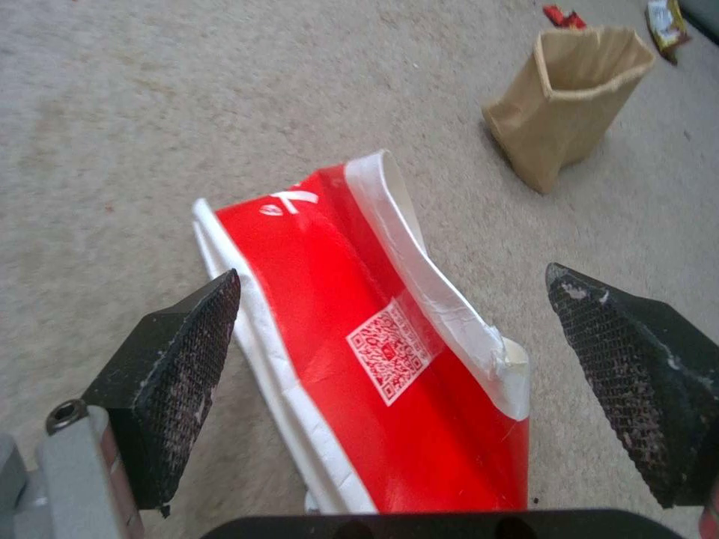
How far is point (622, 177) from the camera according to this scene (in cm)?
38.9

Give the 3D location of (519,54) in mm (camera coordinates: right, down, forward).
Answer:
(187, -189, 427)

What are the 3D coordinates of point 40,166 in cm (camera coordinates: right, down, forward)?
(-15.0, -3.6, 17.1)

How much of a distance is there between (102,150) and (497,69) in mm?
360

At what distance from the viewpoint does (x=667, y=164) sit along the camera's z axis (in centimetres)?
44.6

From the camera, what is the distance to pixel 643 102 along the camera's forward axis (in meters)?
0.509

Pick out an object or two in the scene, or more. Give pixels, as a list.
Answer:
- crushed red-and-white carton (359, 337)

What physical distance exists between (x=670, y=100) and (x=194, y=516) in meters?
0.719

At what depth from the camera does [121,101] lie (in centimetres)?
20.6

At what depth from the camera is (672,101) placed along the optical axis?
1.800ft

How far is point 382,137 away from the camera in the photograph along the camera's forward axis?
0.877 feet

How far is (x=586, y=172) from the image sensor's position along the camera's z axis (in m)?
0.367

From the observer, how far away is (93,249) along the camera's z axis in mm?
165
